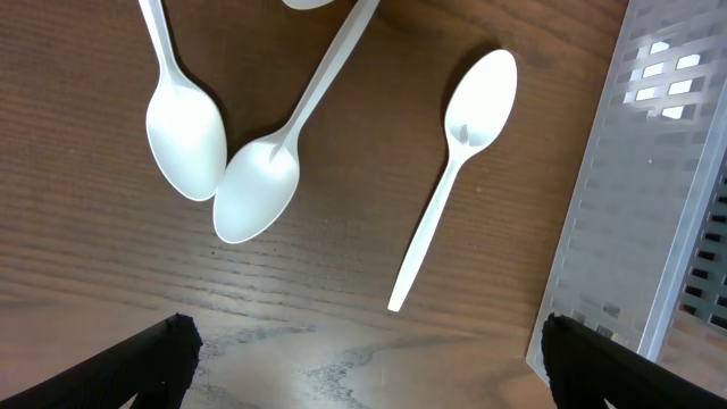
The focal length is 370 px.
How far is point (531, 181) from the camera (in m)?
0.244
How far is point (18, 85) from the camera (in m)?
0.179
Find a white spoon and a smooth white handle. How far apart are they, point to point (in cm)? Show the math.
White spoon: pixel (483, 98), depth ≈ 21.8 cm
Smooth white handle: pixel (433, 215), depth ≈ 23.1 cm
Gap in the image plane ≈ 7.5 cm
Depth gap = 23.1 - 21.8 = 1.3 cm
Distance = √(gap in the image plane² + depth gap²) = √(7.5² + 1.3²) = 7.6 cm
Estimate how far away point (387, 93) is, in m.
0.216
